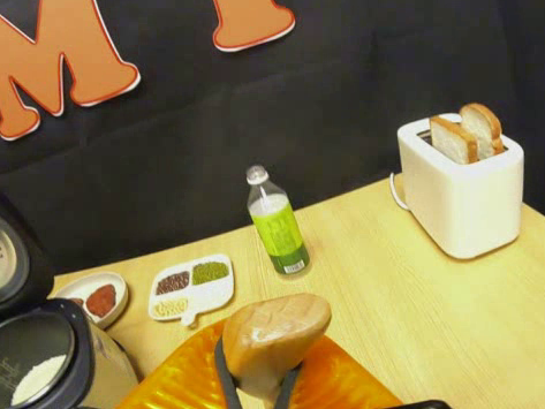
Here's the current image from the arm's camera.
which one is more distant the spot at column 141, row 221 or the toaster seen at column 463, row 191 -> the spot at column 141, row 221
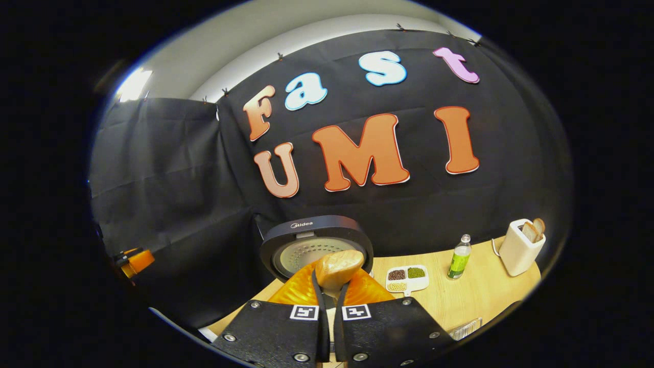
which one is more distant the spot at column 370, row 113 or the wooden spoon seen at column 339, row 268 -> the spot at column 370, row 113
